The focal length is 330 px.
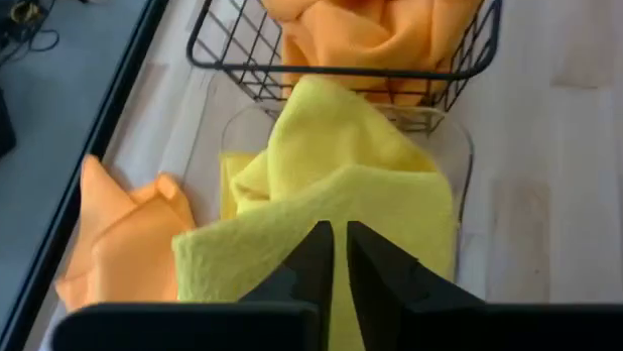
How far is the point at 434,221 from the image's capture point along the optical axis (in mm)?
158

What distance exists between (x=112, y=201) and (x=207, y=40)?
23.5 centimetres

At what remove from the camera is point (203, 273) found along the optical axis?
0.131m

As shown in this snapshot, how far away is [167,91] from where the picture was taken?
422mm

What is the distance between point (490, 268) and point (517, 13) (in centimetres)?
24.9

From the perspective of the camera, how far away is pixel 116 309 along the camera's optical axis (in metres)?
0.034

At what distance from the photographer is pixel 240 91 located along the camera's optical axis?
387 millimetres

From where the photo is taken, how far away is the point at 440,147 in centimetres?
29.7

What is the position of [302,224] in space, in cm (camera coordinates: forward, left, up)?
(14.6, 0.4, -2.2)

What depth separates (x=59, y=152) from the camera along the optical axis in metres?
1.726

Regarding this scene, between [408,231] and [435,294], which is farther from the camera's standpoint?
[408,231]

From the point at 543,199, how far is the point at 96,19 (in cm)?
255.8

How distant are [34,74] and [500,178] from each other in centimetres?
266.5

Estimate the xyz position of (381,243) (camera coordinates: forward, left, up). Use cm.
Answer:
(8.5, -1.8, -1.8)

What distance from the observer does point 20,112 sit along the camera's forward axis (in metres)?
1.939

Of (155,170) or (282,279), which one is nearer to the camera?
(282,279)

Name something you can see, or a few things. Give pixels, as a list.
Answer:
- clear plastic basket (459,164)
